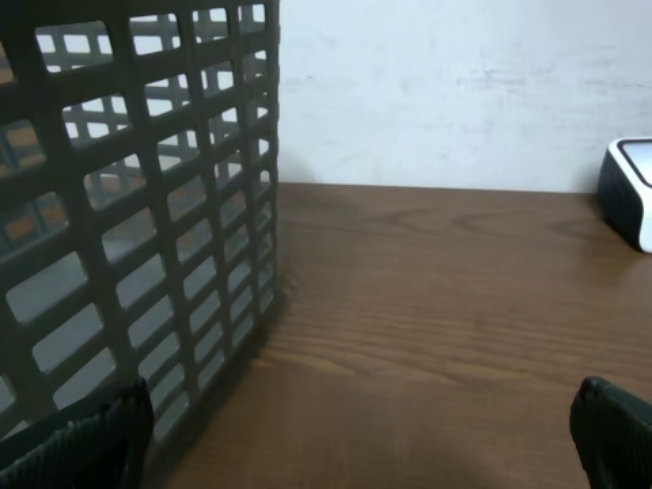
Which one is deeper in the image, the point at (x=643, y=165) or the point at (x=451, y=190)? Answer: The point at (x=451, y=190) is deeper.
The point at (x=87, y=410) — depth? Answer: Depth: 8.2 cm.
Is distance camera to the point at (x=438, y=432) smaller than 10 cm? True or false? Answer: False
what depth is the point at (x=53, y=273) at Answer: The point at (x=53, y=273) sits about 15.5 cm away.
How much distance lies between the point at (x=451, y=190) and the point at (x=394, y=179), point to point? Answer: Somewhere around 8.1 cm.
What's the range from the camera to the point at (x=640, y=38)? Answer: That's 47.4 cm.
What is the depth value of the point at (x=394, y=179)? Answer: The point at (x=394, y=179) sits about 62.0 cm away.
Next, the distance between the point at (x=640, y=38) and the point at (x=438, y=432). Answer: Around 49.8 cm.
